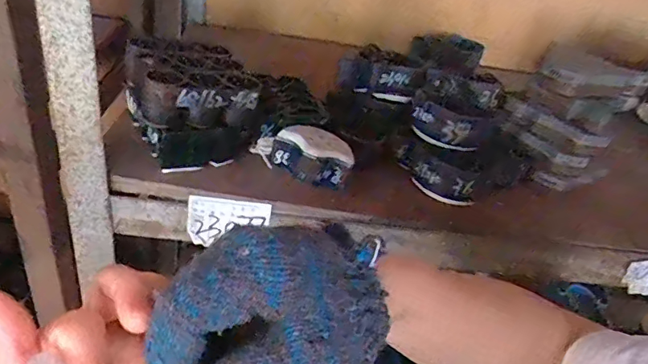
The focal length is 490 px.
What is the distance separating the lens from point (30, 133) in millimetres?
430

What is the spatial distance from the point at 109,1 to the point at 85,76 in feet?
1.757

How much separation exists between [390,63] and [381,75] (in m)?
0.015

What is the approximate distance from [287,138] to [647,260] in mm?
341

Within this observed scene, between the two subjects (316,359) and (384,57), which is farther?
(384,57)

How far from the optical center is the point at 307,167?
1.468ft

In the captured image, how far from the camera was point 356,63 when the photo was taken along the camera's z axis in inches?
21.42

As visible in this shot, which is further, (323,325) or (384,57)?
(384,57)

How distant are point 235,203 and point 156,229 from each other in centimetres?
7.5

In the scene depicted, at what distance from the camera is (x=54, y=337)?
0.611 ft

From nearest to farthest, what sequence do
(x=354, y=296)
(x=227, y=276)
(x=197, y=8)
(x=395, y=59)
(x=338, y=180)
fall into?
(x=227, y=276) → (x=354, y=296) → (x=338, y=180) → (x=395, y=59) → (x=197, y=8)

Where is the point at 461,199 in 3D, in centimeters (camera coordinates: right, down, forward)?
(12.7, 1.7, 47.5)

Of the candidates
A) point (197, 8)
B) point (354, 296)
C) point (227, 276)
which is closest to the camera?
point (227, 276)

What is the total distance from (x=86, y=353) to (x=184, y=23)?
709mm

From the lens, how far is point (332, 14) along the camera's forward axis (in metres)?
1.023

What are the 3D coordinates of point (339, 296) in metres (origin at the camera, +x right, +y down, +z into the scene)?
(0.006, 0.048, 0.205)

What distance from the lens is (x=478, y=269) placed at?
1.543 feet

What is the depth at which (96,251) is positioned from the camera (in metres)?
0.426

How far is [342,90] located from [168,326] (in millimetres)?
415

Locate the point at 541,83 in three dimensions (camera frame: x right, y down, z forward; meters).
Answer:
(0.206, -0.094, 0.499)

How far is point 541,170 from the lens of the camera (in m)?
0.511

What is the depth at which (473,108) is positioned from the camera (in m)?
0.540

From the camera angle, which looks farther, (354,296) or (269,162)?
(269,162)
